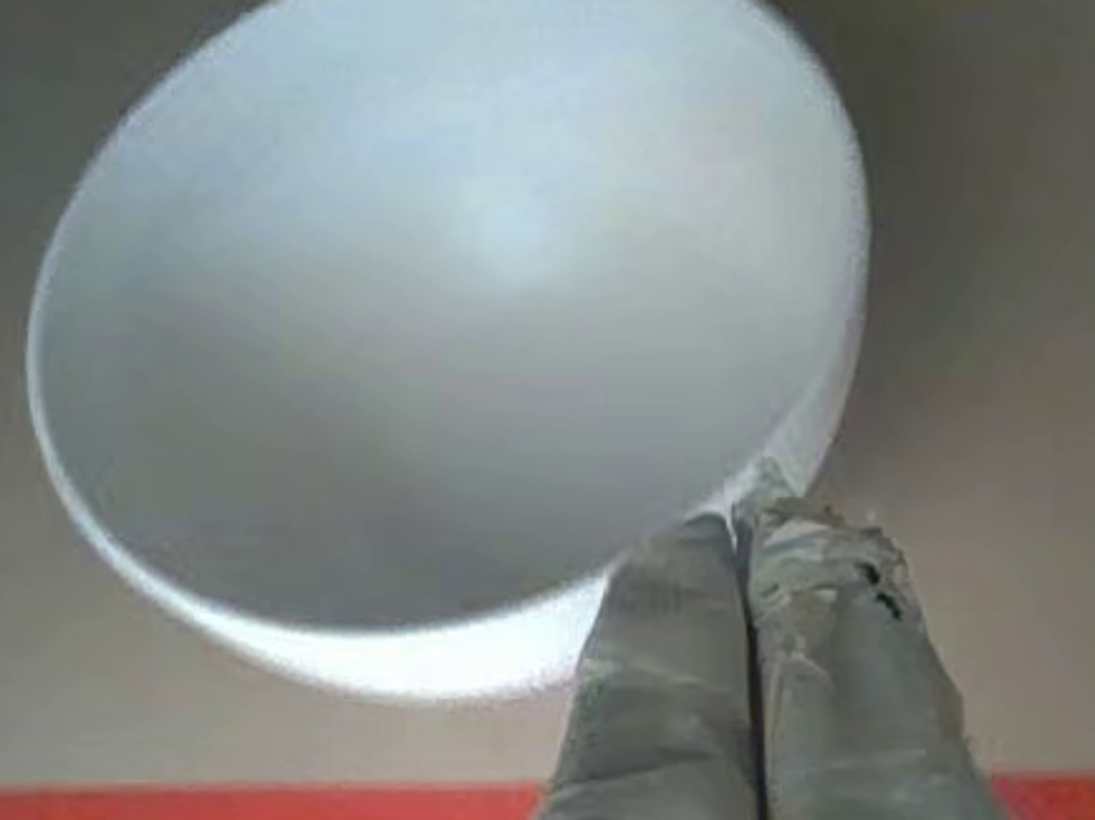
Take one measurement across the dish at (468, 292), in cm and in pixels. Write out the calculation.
Real span ~ 12.4 cm
Edges: (122, 574), (792, 30)
Apparent span = sqrt((792 - 122)**2 + (574 - 30)**2) = 863 px
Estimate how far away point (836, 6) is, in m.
0.308
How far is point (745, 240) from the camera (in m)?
0.254
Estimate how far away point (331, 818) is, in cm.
25.8
